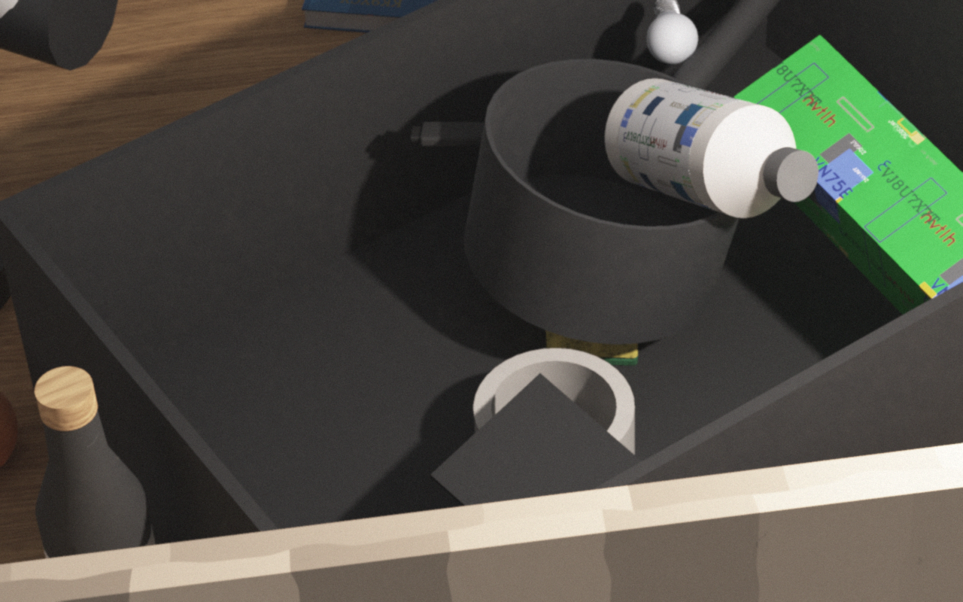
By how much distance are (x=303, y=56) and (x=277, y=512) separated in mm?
439

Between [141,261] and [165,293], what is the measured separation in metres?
0.04

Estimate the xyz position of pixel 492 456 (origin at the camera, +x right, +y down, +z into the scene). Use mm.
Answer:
(6, 90, 1485)

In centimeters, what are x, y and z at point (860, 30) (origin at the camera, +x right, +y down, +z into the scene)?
(25.8, -18.4, 174.3)

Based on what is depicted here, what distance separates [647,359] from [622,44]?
0.807 feet

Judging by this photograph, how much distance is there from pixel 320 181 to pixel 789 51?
380 mm

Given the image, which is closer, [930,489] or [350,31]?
[930,489]

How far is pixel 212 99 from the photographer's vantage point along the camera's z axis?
1.84 metres

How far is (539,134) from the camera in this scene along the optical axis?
1667mm

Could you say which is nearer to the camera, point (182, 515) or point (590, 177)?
point (182, 515)

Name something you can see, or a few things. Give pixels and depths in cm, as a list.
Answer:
- pot (573, 169): 169.7 cm
- bottle (84, 475): 135.2 cm

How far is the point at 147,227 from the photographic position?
1594 millimetres

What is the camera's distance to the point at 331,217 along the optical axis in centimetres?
168.8

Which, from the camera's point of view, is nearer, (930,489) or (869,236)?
(930,489)

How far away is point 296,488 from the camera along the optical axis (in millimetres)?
1572

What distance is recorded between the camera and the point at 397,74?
64.78 inches

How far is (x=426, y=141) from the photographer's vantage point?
161.7cm

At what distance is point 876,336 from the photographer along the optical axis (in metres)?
1.41
